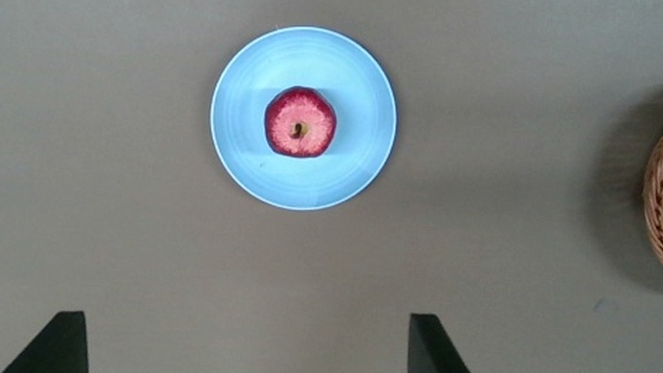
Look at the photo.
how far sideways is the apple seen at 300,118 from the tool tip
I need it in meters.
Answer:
0.028 m right
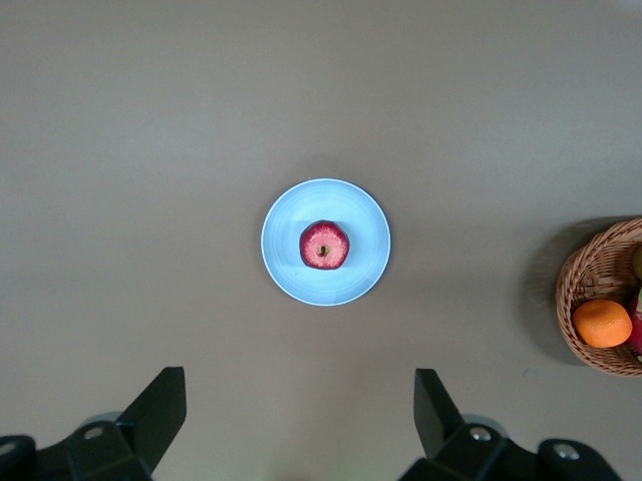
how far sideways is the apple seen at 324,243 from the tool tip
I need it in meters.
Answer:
0.010 m right
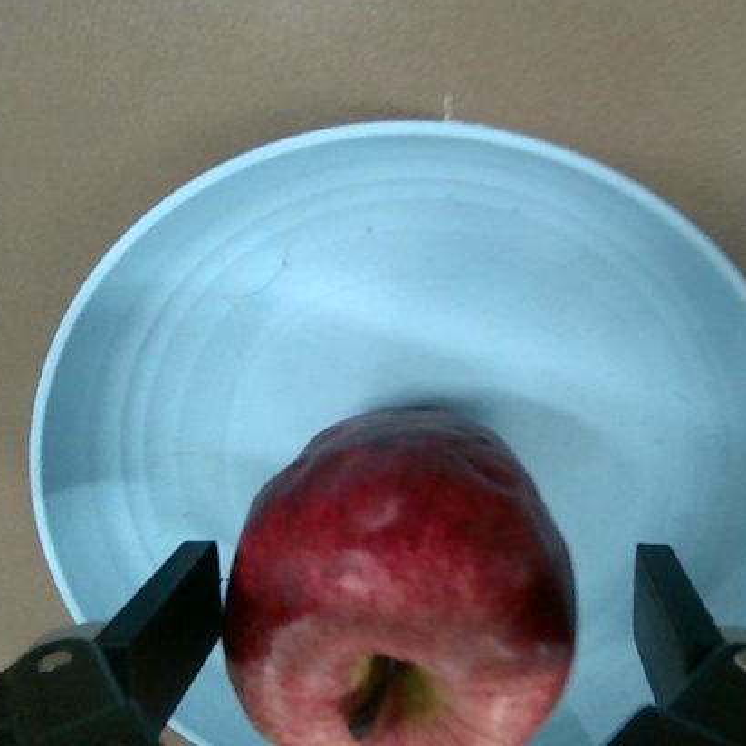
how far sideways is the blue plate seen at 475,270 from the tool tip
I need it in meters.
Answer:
0.011 m right
